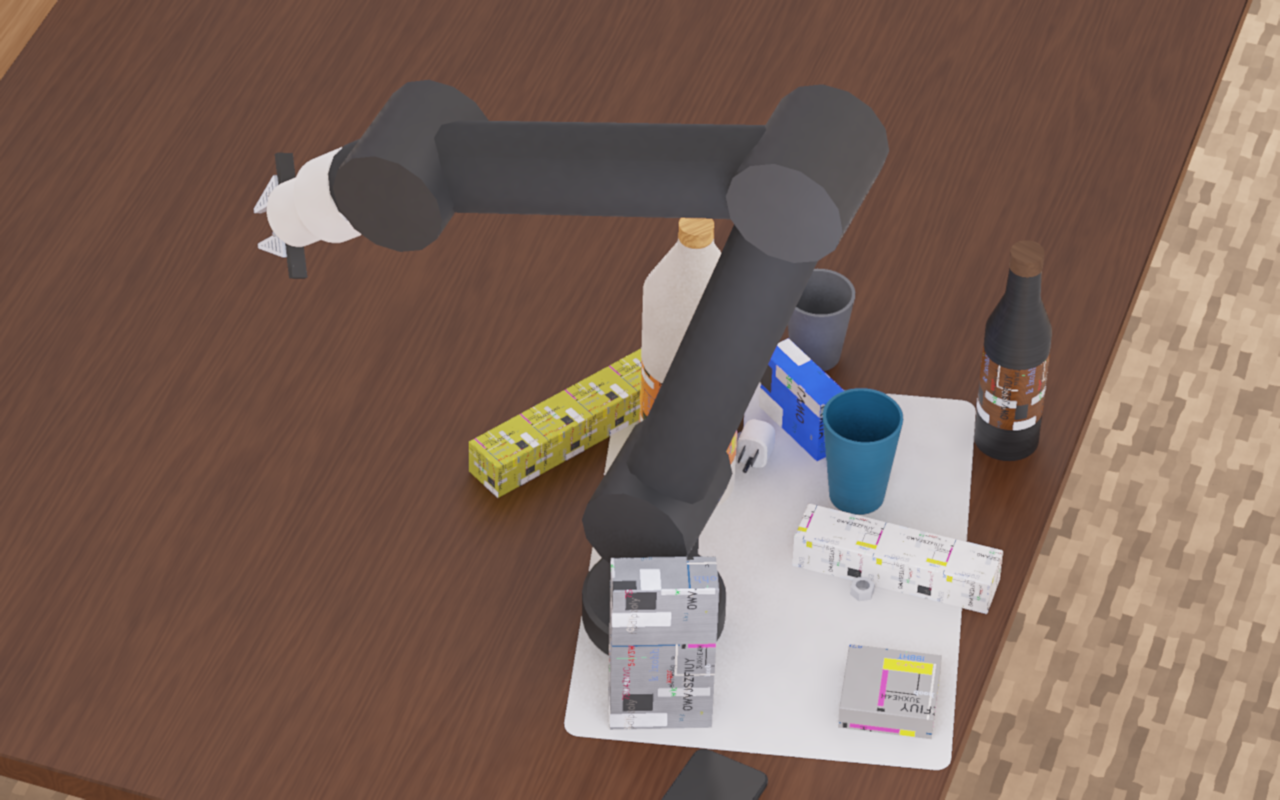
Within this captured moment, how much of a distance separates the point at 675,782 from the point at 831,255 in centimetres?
69.6

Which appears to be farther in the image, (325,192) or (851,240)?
(851,240)

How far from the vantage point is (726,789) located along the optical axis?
11.713 feet

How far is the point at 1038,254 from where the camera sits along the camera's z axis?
3.73m

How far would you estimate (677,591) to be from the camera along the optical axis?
11.514 ft

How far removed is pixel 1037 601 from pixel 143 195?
3.956ft

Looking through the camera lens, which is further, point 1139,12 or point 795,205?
point 1139,12

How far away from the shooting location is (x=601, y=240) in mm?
4080

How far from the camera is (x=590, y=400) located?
3.86m

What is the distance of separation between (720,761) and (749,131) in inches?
23.39

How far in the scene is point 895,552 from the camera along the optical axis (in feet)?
12.25

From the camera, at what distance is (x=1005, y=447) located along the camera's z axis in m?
3.86

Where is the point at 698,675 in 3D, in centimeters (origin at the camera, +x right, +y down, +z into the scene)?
(5.0, 23.3, 358.2)

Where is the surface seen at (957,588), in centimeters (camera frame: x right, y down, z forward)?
(28.0, 16.6, 372.3)

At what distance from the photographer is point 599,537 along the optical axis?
359.9 centimetres

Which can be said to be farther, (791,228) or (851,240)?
(851,240)

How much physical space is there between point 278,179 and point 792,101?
19.53 inches
